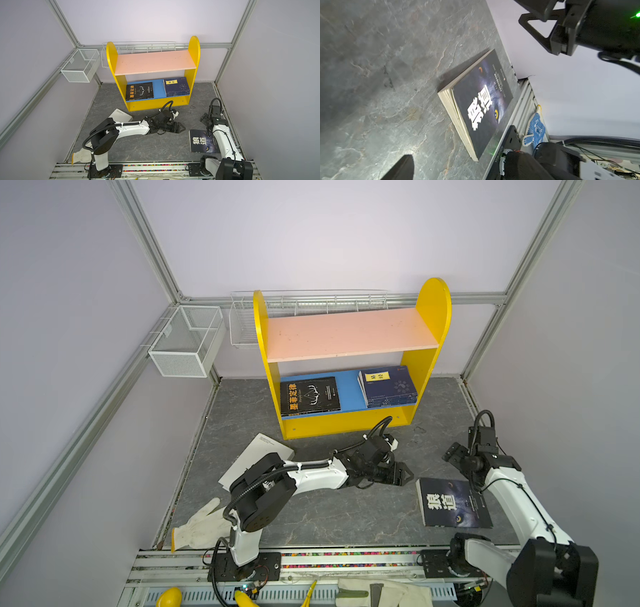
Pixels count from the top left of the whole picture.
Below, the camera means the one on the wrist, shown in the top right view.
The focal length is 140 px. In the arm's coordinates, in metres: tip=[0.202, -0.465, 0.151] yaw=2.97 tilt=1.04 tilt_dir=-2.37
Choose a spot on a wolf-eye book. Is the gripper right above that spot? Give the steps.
Wolf-eye book: at (479, 105)
Where the gripper would land: (388, 148)
Offset right in the picture ≈ 0.159 m
Offset up in the picture ≈ 0.064 m
Picture right, in the arm's axes = (cos(yaw), sin(yaw)) = (cos(2.97), sin(2.97)) = (-0.985, 0.171)
Picture up, in the arm's axes = (-sin(yaw), cos(yaw)) = (-0.171, -0.985)
Move = offset right * picture right + offset up * picture up = 0.159 * (-0.985, 0.171) + 0.064 * (-0.171, -0.985) = (-0.168, -0.036) m
Target = tip + move = (0.202, -0.465) + (-0.168, -0.036) = (0.034, -0.501) m
Distance to move = sqrt((-0.168)^2 + (-0.036)^2) = 0.172 m
Lined up (within 0.02 m)? 0.172 >= 0.02, so no
